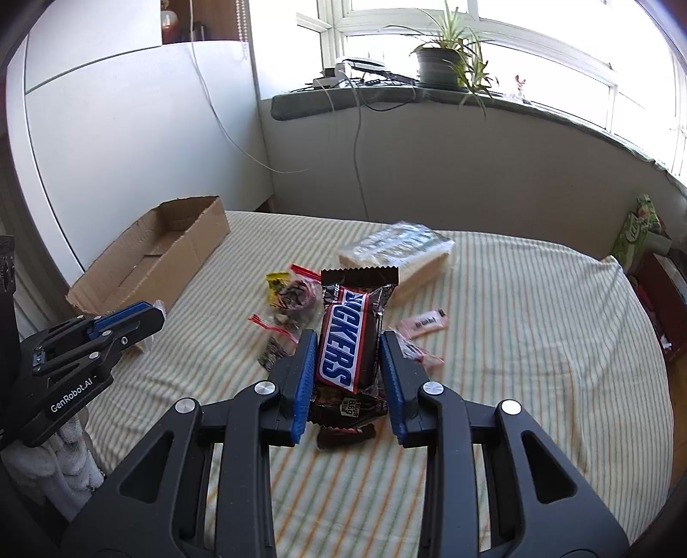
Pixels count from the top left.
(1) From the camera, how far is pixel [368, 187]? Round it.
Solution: 70 cm
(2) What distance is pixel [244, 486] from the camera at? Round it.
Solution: 4 cm
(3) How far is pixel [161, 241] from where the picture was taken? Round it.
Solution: 39 cm
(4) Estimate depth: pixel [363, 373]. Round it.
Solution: 10 cm
